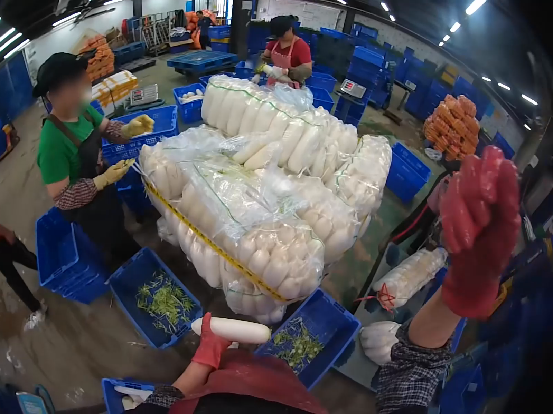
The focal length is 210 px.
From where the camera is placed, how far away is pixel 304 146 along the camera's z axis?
0.923 meters

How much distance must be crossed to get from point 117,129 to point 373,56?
291.1cm

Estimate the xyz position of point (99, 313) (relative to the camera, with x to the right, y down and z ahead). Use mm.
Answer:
(-1324, 825, 1029)

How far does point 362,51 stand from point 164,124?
2.526 meters

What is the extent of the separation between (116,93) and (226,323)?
147.15 inches

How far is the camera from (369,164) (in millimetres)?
1112

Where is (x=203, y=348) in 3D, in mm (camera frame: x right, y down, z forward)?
(-177, 366, 431)

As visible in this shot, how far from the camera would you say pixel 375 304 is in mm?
1401

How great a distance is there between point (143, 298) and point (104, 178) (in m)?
1.016

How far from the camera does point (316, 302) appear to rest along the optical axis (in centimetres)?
137.0

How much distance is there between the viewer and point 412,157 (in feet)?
8.182

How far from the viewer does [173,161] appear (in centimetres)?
82.6

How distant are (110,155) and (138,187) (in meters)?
0.343

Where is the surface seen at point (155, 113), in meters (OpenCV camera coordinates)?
(-1.022, -0.824, 1.484)

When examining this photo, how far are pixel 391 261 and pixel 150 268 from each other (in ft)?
6.749

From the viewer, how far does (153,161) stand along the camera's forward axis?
83.2 centimetres

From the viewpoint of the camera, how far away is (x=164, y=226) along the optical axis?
46.38 inches

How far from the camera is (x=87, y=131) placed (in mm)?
576
